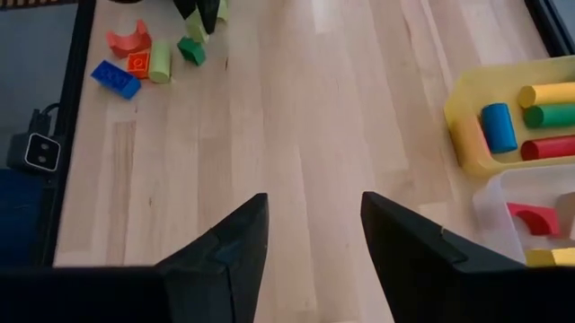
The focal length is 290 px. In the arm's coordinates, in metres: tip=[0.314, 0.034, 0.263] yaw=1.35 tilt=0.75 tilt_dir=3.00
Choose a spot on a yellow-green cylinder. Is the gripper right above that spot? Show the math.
Yellow-green cylinder: pixel (160, 55)
Going straight down, the gripper lands at: (313, 262)
Offset right in the picture ≈ -0.218 m
Offset up in the picture ≈ 0.290 m
Picture right, in the arm's axes = (cos(yaw), sin(yaw)) = (cos(1.35), sin(1.35)) = (0.219, 0.976)
Picture up, in the arm's axes = (-sin(yaw), cos(yaw)) = (-0.976, 0.219)
Move = offset right × picture right + offset up × picture up = -0.218 × (0.219, 0.976) + 0.290 × (-0.976, 0.219) = (-0.331, -0.149) m
Target = tip + move = (0.314, 0.034) + (-0.331, -0.149) = (-0.017, -0.115) m
Distance to move = √((-0.331)² + (-0.149)²) = 0.363 m
Lined up (within 0.02 m)? 0.363 ≥ 0.02, so no
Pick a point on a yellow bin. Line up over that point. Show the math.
Yellow bin: pixel (490, 84)
Going straight down, the gripper lands at: (313, 262)
Offset right in the picture ≈ 0.243 m
Offset up in the picture ≈ 0.222 m
Picture right, in the arm's axes = (cos(yaw), sin(yaw)) = (cos(1.35), sin(1.35)) = (0.219, 0.976)
Picture up, in the arm's axes = (-sin(yaw), cos(yaw)) = (-0.976, 0.219)
Move = offset right × picture right + offset up × picture up = 0.243 × (0.219, 0.976) + 0.222 × (-0.976, 0.219) = (-0.163, 0.286) m
Target = tip + move = (0.314, 0.034) + (-0.163, 0.286) = (0.151, 0.320) m
Distance to move = √((-0.163)² + 0.286²) = 0.329 m
Lined up before the move (within 0.02 m)? 0.329 ≥ 0.02, so no
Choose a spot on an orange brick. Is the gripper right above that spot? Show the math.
Orange brick: pixel (138, 58)
Going straight down, the gripper lands at: (313, 262)
Offset right in the picture ≈ -0.249 m
Offset up in the picture ≈ 0.284 m
Picture right, in the arm's axes = (cos(yaw), sin(yaw)) = (cos(1.35), sin(1.35)) = (0.219, 0.976)
Picture up, in the arm's axes = (-sin(yaw), cos(yaw)) = (-0.976, 0.219)
Move = offset right × picture right + offset up × picture up = -0.249 × (0.219, 0.976) + 0.284 × (-0.976, 0.219) = (-0.332, -0.181) m
Target = tip + move = (0.314, 0.034) + (-0.332, -0.181) = (-0.018, -0.147) m
Distance to move = √((-0.332)² + (-0.181)²) = 0.378 m
Lined up (within 0.02 m)? 0.378 ≥ 0.02, so no
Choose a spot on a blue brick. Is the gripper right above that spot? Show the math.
Blue brick: pixel (109, 74)
Going straight down, the gripper lands at: (313, 262)
Offset right in the picture ≈ -0.291 m
Offset up in the picture ≈ 0.259 m
Picture right, in the arm's axes = (cos(yaw), sin(yaw)) = (cos(1.35), sin(1.35)) = (0.219, 0.976)
Picture up, in the arm's axes = (-sin(yaw), cos(yaw)) = (-0.976, 0.219)
Move = offset right × picture right + offset up × picture up = -0.291 × (0.219, 0.976) + 0.259 × (-0.976, 0.219) = (-0.317, -0.227) m
Target = tip + move = (0.314, 0.034) + (-0.317, -0.227) = (-0.003, -0.193) m
Distance to move = √((-0.317)² + (-0.227)²) = 0.390 m
Lined up (within 0.02 m)? 0.390 ≥ 0.02, so no
